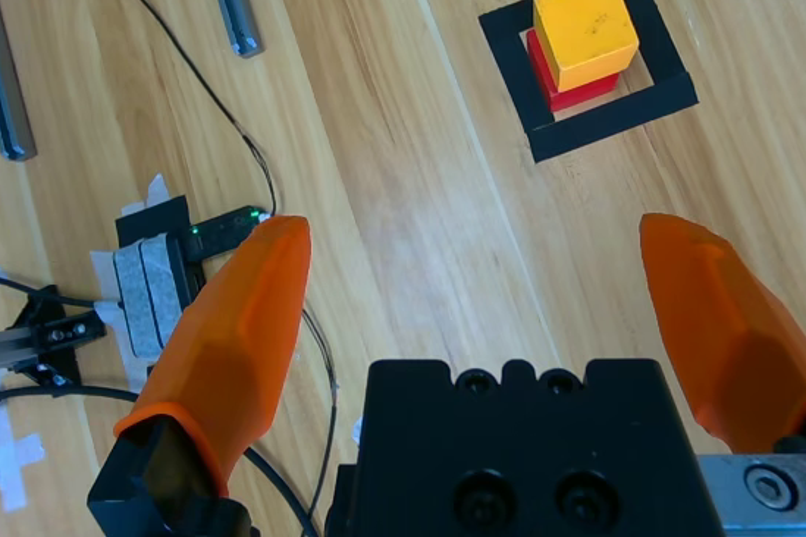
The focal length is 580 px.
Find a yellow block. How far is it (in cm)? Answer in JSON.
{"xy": [586, 30], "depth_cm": 27.3}
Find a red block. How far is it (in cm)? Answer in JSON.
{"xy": [602, 87], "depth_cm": 32.8}
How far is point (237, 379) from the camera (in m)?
0.10
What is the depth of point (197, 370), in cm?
9.1
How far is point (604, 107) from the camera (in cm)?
34.8
